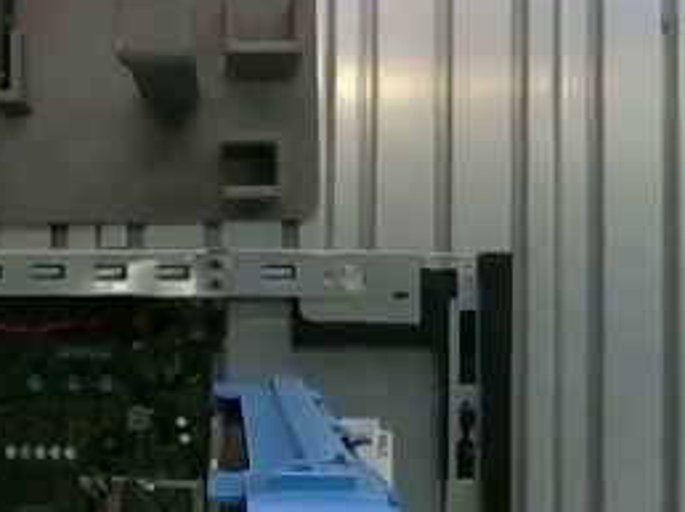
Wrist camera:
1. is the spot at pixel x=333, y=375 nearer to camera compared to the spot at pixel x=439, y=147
yep
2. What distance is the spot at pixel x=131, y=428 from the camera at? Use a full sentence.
The distance from the camera to the spot at pixel x=131, y=428 is 508mm.
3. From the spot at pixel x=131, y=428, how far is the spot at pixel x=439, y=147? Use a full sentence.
The Euclidean distance from the spot at pixel x=131, y=428 to the spot at pixel x=439, y=147 measures 214mm.
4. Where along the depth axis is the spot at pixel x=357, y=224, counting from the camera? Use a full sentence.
In camera coordinates, the spot at pixel x=357, y=224 has a depth of 553mm.
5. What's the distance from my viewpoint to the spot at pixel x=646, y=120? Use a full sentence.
From the viewpoint of this photo, the spot at pixel x=646, y=120 is 571mm away.
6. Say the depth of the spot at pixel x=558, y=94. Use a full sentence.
The range from the camera to the spot at pixel x=558, y=94 is 567mm.
